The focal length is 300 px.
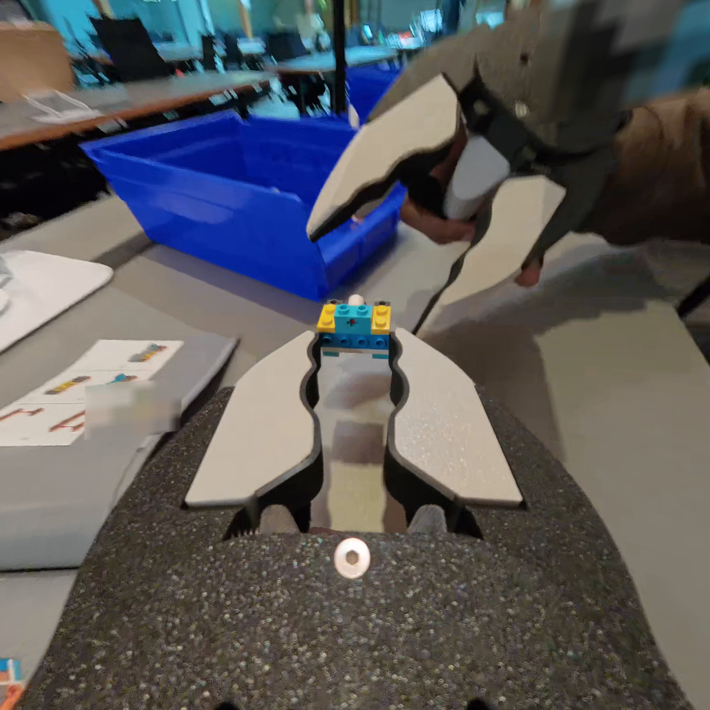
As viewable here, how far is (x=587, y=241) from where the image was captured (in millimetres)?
372

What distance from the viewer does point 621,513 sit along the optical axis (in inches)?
6.49

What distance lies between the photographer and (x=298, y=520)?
0.163 meters

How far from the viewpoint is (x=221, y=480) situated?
66 mm

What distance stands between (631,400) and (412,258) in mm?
238

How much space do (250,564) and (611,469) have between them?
0.221 metres

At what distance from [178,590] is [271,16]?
7.009 metres

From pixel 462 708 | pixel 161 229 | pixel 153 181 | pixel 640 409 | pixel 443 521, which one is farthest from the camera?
pixel 161 229

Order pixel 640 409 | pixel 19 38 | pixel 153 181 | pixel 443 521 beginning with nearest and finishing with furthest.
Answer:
pixel 443 521 < pixel 640 409 < pixel 153 181 < pixel 19 38

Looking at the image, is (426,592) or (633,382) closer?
(426,592)

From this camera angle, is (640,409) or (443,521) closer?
(443,521)

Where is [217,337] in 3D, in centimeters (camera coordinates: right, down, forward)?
(-12.0, -1.6, 25.9)

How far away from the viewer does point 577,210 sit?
0.446 ft

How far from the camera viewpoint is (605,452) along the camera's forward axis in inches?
7.44

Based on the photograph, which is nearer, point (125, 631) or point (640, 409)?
point (125, 631)

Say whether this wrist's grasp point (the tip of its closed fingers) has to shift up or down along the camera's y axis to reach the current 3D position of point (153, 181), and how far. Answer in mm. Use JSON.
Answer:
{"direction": "up", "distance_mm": 155}

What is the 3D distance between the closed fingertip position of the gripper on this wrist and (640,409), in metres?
0.218

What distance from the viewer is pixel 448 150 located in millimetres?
141

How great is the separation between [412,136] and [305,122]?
12.85 inches

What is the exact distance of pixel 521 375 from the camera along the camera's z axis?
0.231 metres

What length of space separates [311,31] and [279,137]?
5904 millimetres

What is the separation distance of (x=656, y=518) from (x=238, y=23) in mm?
7227

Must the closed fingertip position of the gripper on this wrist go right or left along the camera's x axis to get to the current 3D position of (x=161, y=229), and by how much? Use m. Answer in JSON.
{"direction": "left", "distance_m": 0.225}

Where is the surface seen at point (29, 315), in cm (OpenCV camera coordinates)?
(-30.2, -3.6, 27.6)

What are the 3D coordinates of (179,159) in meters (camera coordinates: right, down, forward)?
(-0.222, -0.248, 0.378)

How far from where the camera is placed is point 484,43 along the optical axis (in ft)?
0.431

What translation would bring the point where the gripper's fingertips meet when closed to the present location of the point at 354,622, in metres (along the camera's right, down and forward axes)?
(0.001, 0.048, -0.101)
